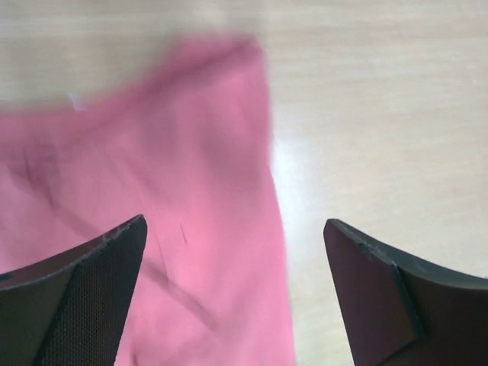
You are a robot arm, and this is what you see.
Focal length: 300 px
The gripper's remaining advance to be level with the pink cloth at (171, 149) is 6.2 cm.
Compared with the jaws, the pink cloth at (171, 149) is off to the left.
